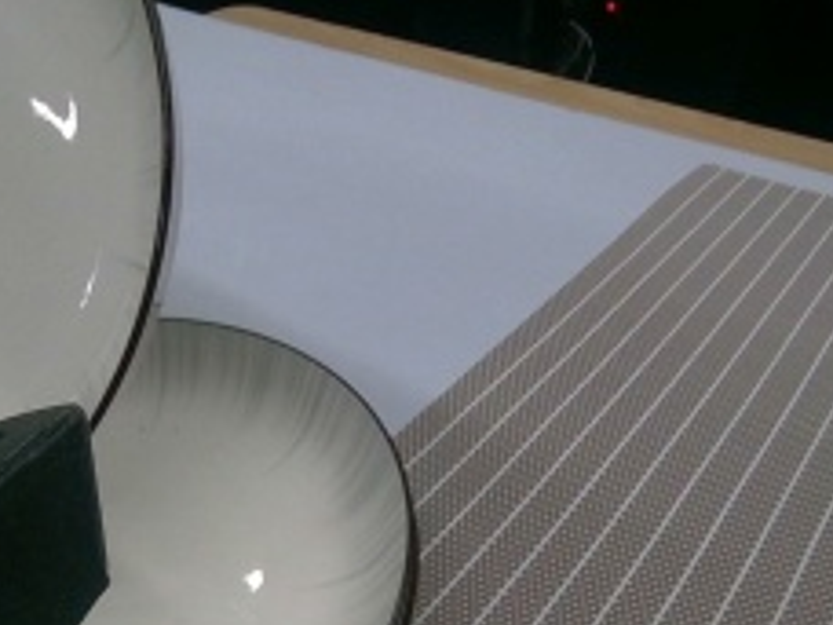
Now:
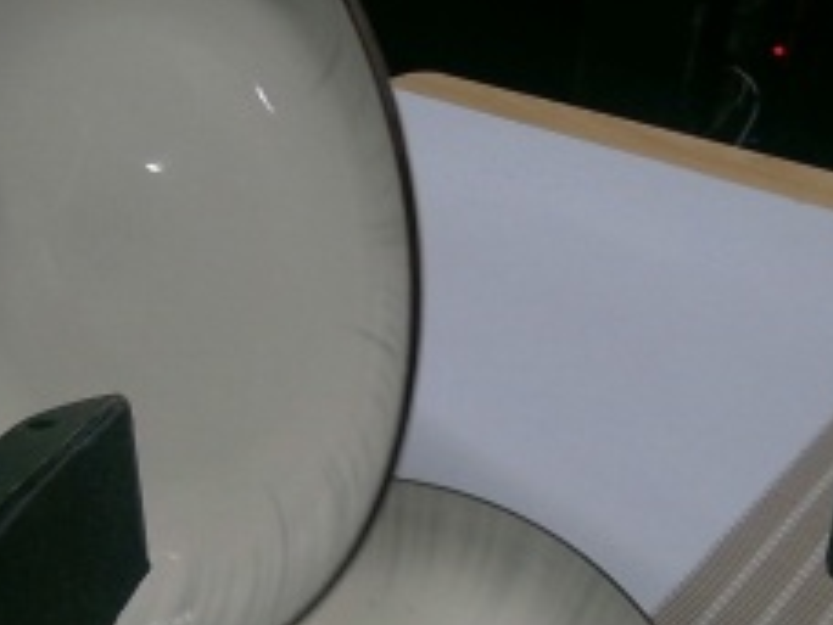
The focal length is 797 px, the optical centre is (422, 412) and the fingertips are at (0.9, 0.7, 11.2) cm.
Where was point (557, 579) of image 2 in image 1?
[296, 387]
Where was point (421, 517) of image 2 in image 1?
[184, 349]
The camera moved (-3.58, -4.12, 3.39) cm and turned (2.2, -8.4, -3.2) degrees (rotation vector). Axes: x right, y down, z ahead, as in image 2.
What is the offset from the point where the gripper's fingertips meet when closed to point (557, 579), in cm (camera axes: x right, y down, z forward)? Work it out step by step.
In image 1: (296, 387)
Lens distortion: small
Corrected for the turn = (296, 387) rotated by (-2.2, 8.4, 3.2) degrees = (415, 414)
Parallax in y = 414 - 579 = -165 px
Pixels from centre = 414 - 412 = 2 px
Depth = (focal length * move down - pixels from centre * move ahead) / parallax = (797 * (-4.12) - 2 * 3.39) / (-165) = (-3283.64 - 6.78) / (-165) = -3290.42 / (-165) = 19.9 cm
Right of the camera = (x - centre x) * depth / focal length = (557 - 422) * 19.9 / 797 = 3.4 cm
Down from the camera = (y - centre y) * depth / focal length = (579 - 412) * 19.9 / 797 = 4.2 cm
Offset = (right, down, depth) - fingertips = (3.4, 4.2, 19.9) - (0.9, 0.7, 11.2) = (2.5, 3.5, 8.7) cm
Between the fingers? no
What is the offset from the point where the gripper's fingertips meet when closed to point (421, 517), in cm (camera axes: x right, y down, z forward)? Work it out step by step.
In image 1: (184, 349)
Lens distortion: small
Corrected for the turn = (184, 349) rotated by (-2.2, 8.4, 3.2) degrees = (310, 372)
Parallax in y = 372 - 517 = -145 px
Pixels from centre = 372 - 412 = -40 px
Depth = (focal length * move down - pixels from centre * move ahead) / parallax = (797 * (-4.12) - (-40) * 3.39) / (-145) = (-3283.64 - (-135.6)) / (-145) = -3148.04 / (-145) = 21.7 cm
Right of the camera = (x - centre x) * depth / focal length = (421 - 422) * 21.7 / 797 = 0.0 cm
Down from the camera = (y - centre y) * depth / focal length = (517 - 412) * 21.7 / 797 = 2.9 cm
Offset = (right, down, depth) - fingertips = (0.0, 2.9, 21.7) - (0.9, 0.7, 11.2) = (-0.9, 2.2, 10.5) cm
Between the fingers? no
